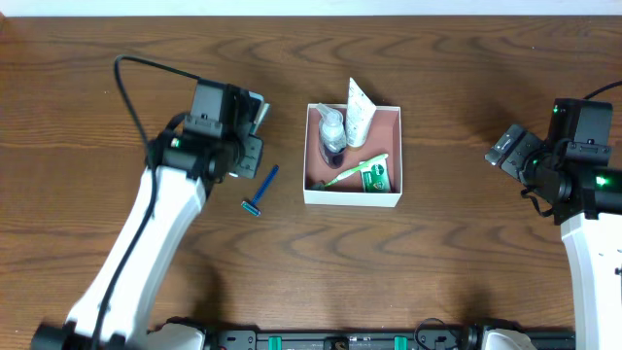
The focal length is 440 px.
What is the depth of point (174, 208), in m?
0.48
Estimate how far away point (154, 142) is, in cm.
53.0
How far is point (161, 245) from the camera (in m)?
0.46
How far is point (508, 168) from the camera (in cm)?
64.6
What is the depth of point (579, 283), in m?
0.46
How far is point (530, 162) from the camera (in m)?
0.62
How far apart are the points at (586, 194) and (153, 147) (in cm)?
47.9
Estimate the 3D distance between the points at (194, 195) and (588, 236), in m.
0.41
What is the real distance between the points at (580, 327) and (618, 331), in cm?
4.0
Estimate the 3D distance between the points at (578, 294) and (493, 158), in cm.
26.3
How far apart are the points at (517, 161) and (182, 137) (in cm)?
46.7
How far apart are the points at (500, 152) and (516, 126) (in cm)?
4.3
